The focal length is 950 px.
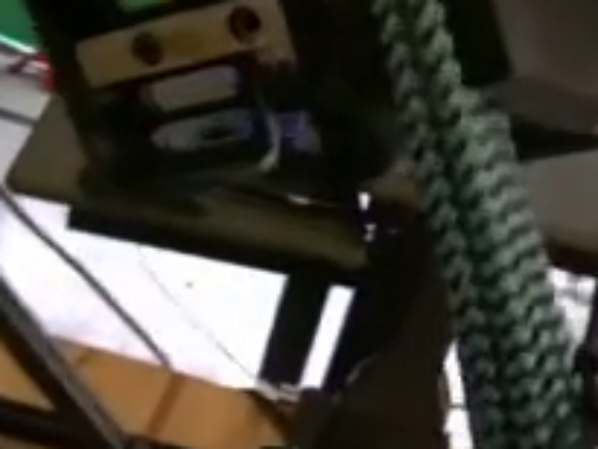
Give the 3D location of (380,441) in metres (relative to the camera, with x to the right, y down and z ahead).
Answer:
(0.055, 0.145, 0.621)

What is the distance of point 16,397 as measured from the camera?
75.7cm

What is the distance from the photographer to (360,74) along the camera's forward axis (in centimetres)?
16.0

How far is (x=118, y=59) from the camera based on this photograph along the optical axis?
0.190 m

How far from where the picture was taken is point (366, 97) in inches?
6.31

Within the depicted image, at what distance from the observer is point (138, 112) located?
0.203m

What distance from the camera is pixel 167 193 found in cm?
20.5

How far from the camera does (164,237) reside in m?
0.977

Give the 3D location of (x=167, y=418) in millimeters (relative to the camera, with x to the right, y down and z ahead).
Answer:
(-106, 162, 794)

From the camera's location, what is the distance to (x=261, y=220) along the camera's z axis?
1005 millimetres

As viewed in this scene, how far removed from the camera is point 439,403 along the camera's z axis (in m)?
0.621

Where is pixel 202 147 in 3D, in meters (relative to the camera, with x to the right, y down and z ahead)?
(-0.019, -0.015, 0.201)

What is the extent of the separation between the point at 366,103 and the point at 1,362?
689mm
